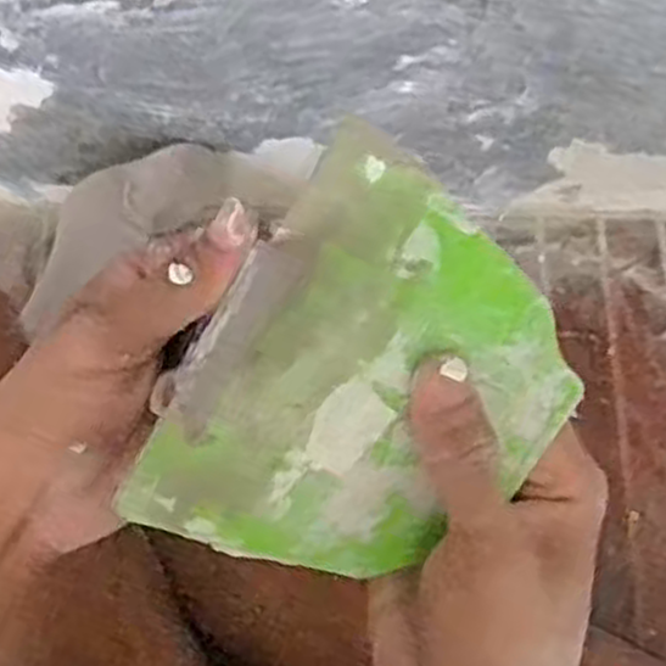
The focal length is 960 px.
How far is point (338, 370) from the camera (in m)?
0.272
